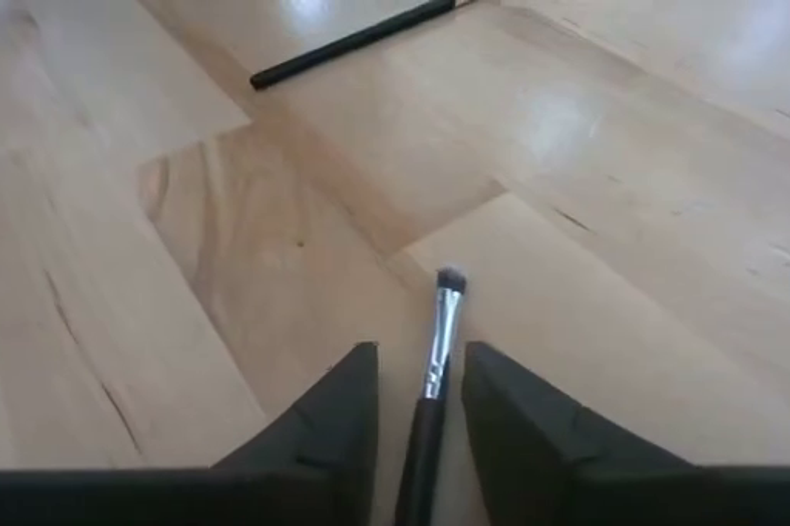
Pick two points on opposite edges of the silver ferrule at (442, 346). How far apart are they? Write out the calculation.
True size ≈ 2.4 cm
Edges: (435, 398), (450, 291)
Size in the image = √((450 − 435)² + (398 − 291)²) = 108 px
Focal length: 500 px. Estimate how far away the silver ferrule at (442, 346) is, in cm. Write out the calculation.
Depth = focal length × true size ÷ size in the image = 500 × 2.4 ÷ 108 = 11.1 cm
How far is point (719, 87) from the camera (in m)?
0.15
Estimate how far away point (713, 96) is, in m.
0.14
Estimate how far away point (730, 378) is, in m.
0.10
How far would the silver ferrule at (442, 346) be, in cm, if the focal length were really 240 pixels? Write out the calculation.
Depth = focal length × true size ÷ size in the image = 240 × 2.4 ÷ 108 = 5.3 cm
